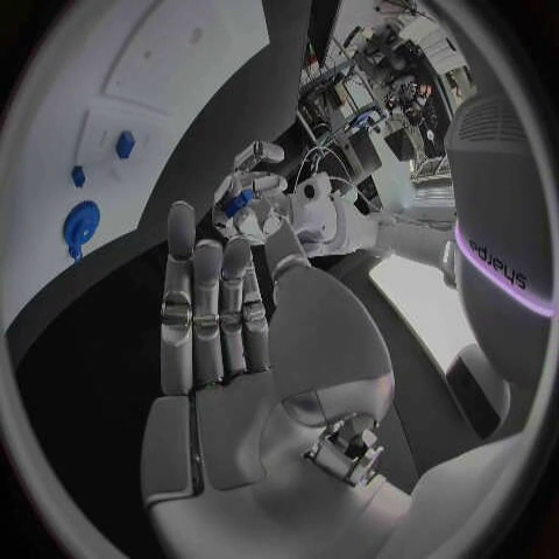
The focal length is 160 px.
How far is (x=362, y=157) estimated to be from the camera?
33.03 inches

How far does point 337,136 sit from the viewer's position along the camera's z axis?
80.7 centimetres

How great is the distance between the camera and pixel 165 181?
249 millimetres

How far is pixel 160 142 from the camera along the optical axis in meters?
0.159
